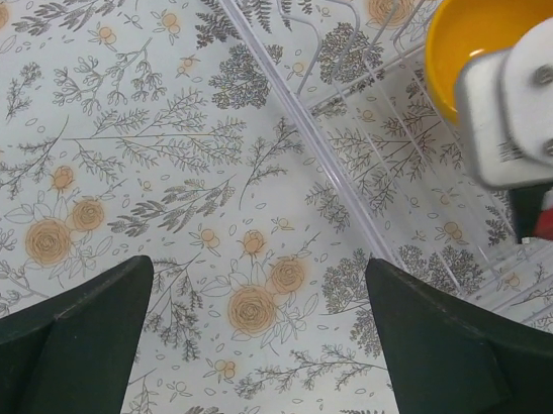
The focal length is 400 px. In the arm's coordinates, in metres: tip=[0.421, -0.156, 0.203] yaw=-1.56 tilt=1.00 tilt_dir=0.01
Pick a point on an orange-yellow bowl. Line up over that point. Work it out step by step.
Orange-yellow bowl: at (488, 12)
Going straight down, the gripper lands at: (260, 268)
Error right in the image ≈ 0.154 m
Error up in the image ≈ 0.171 m
Image right, in the arm's axes = (cos(yaw), sin(yaw)) = (cos(-1.56), sin(-1.56)) = (0.011, -1.000)
Image up, in the arm's axes = (-sin(yaw), cos(yaw)) = (1.000, 0.011)
Move = error right × image right + error up × image up = 0.154 × (0.011, -1.000) + 0.171 × (1.000, 0.011) = (0.173, -0.152) m
Target = tip + move = (0.421, -0.156) + (0.173, -0.152) = (0.594, -0.308) m
Distance to move = √(0.173² + (-0.152)²) = 0.230 m
Lined up to begin with (within 0.02 m)? 0.230 ≥ 0.02, so no
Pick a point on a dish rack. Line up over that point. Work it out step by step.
Dish rack: at (352, 93)
Going straight down, the gripper lands at: (260, 268)
Error right in the image ≈ 0.079 m
Error up in the image ≈ 0.149 m
Image right, in the arm's axes = (cos(yaw), sin(yaw)) = (cos(-1.56), sin(-1.56)) = (0.011, -1.000)
Image up, in the arm's axes = (-sin(yaw), cos(yaw)) = (1.000, 0.011)
Move = error right × image right + error up × image up = 0.079 × (0.011, -1.000) + 0.149 × (1.000, 0.011) = (0.150, -0.077) m
Target = tip + move = (0.421, -0.156) + (0.150, -0.077) = (0.571, -0.233) m
Distance to move = √(0.150² + (-0.077)²) = 0.169 m
Lined up to begin with (within 0.02 m)? 0.169 ≥ 0.02, so no
